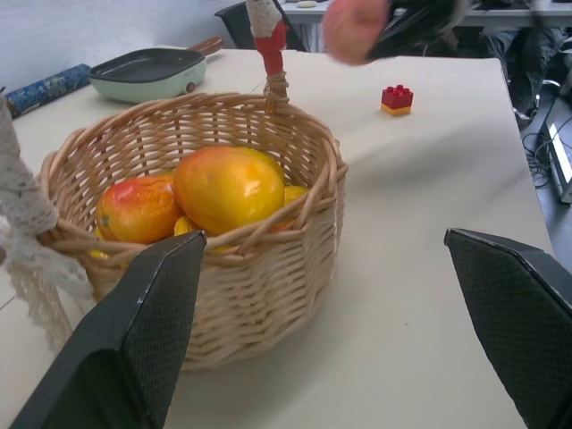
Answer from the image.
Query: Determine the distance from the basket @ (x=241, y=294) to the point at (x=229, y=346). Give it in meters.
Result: 0.042m
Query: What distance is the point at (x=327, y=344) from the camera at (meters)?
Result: 0.220m
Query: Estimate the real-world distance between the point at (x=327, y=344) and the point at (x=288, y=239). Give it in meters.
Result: 0.087m
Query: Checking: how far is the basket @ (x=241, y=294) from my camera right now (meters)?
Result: 0.179m
